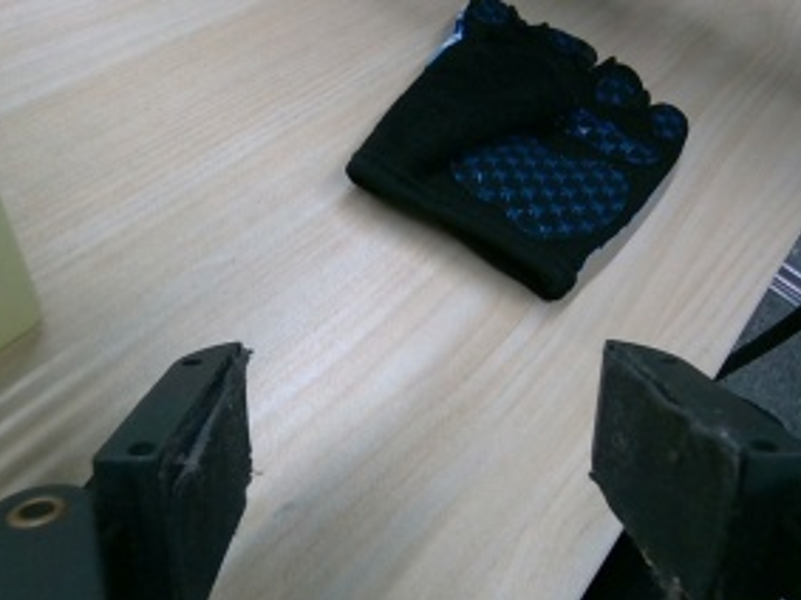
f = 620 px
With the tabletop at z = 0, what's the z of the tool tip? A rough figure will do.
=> about 3 centimetres
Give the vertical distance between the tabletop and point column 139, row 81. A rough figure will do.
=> about 0 centimetres
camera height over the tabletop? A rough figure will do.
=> about 13 centimetres
